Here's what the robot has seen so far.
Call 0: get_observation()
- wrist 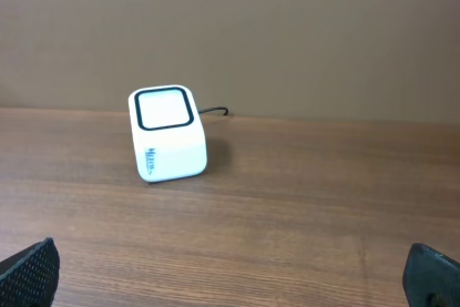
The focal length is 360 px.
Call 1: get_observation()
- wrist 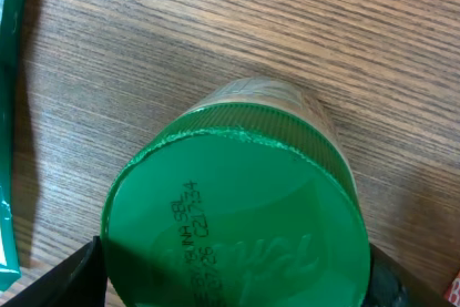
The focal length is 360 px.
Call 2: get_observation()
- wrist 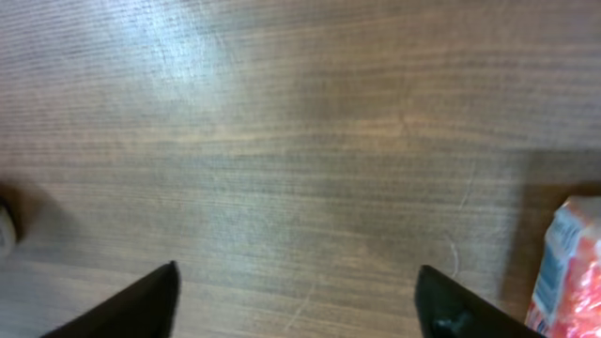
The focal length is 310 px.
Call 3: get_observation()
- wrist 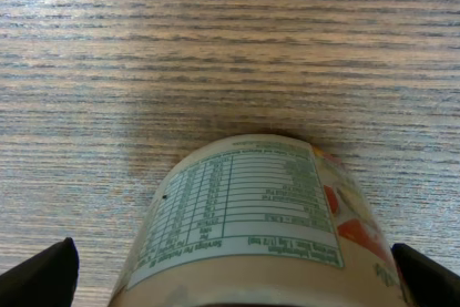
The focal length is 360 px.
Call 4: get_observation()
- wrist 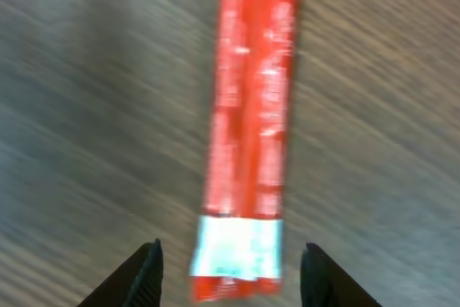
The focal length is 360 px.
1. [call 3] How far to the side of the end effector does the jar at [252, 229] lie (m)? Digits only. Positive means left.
-0.004
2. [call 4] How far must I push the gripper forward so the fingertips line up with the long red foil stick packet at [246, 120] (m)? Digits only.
0.053
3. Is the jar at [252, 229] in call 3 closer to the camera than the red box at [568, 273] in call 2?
Yes
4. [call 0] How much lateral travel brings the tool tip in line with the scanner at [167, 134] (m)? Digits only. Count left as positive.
0.082
